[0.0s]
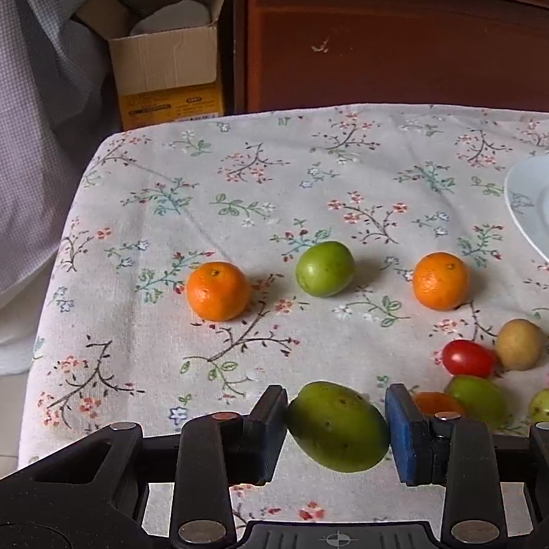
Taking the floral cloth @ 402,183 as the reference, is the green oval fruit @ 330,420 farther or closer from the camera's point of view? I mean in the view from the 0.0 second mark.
Closer.
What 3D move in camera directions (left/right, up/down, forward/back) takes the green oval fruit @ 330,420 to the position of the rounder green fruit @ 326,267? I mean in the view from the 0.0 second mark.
Left by 0.4cm / up by 5.0cm / forward by 10.9cm.
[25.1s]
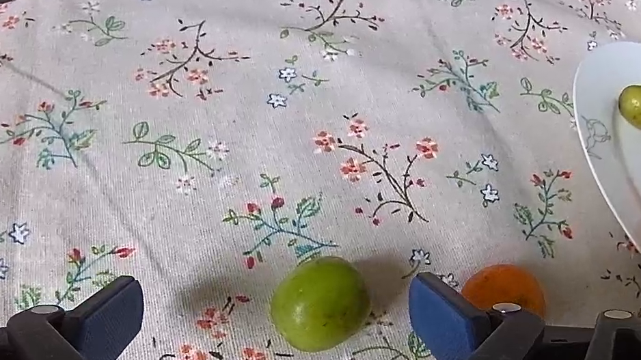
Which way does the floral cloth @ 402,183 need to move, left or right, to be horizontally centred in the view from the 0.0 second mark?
Left.
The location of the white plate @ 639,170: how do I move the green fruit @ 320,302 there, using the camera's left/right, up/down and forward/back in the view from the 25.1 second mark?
Right by 17.6cm / up by 3.8cm / forward by 6.8cm.
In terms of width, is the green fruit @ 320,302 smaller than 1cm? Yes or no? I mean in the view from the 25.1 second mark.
No.
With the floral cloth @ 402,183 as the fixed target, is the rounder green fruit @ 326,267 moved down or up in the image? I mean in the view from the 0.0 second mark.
Up.
